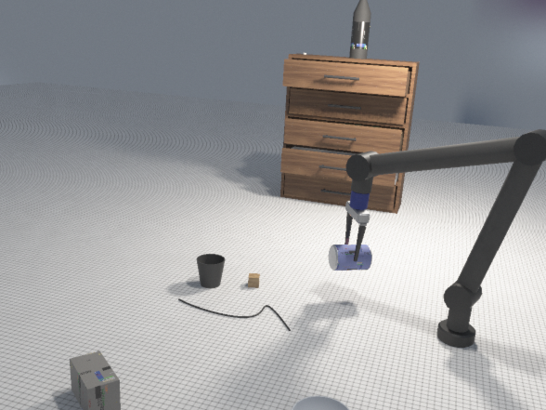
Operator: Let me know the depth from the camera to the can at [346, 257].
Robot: 1.55 meters
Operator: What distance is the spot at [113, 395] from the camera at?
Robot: 1.08 meters
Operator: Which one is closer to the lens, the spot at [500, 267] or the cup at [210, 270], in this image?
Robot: The cup at [210, 270]
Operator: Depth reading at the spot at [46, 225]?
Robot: 2.09 meters
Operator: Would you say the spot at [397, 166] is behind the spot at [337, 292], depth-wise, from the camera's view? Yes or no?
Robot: No
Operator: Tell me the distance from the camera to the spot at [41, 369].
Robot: 1.22 meters
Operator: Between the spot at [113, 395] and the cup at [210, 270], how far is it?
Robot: 0.59 meters
